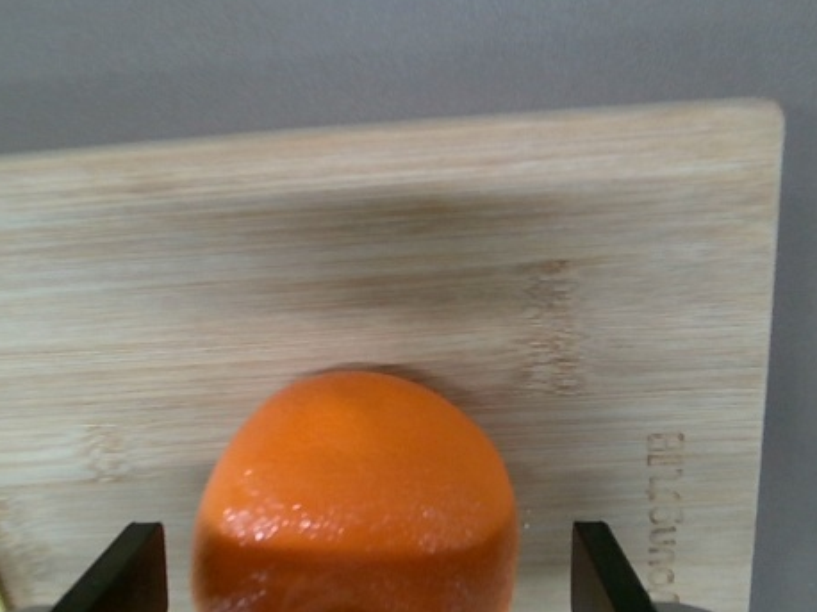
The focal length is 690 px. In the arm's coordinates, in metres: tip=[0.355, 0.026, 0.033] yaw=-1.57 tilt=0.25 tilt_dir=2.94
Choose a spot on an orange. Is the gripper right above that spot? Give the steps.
Orange: at (355, 529)
Spot straight below the gripper: (370, 538)
Gap right in the image ≈ 0.001 m
Gap up in the image ≈ 0.023 m
Image right, in the arm's axes = (cos(yaw), sin(yaw)) = (cos(-1.57), sin(-1.57)) = (0.001, -1.000)
Image up, in the arm's axes = (-sin(yaw), cos(yaw)) = (1.000, 0.001)
Move = gap right * image right + gap up * image up = 0.001 * (0.001, -1.000) + 0.023 * (1.000, 0.001) = (0.023, -0.001) m
Goal = tip + move = (0.355, 0.026) + (0.023, -0.001) = (0.378, 0.025) m
Distance to move = sqrt(0.023^2 + (-0.001)^2) = 0.023 m
Lined up (within 0.02 m)? 0.023 >= 0.02, so no
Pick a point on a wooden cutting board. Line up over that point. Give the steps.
Wooden cutting board: at (373, 306)
Spot straight below the gripper: (370, 538)
Gap right in the image ≈ 0.000 m
Gap up in the image ≈ 0.049 m
Image right, in the arm's axes = (cos(yaw), sin(yaw)) = (cos(-1.57), sin(-1.57)) = (0.001, -1.000)
Image up, in the arm's axes = (-sin(yaw), cos(yaw)) = (1.000, 0.001)
Move = gap right * image right + gap up * image up = 0.000 * (0.001, -1.000) + 0.049 * (1.000, 0.001) = (0.049, 0.000) m
Goal = tip + move = (0.355, 0.026) + (0.049, 0.000) = (0.404, 0.026) m
Distance to move = sqrt(0.049^2 + 0.000^2) = 0.049 m
Lined up before moving (within 0.02 m)? 0.049 >= 0.02, so no
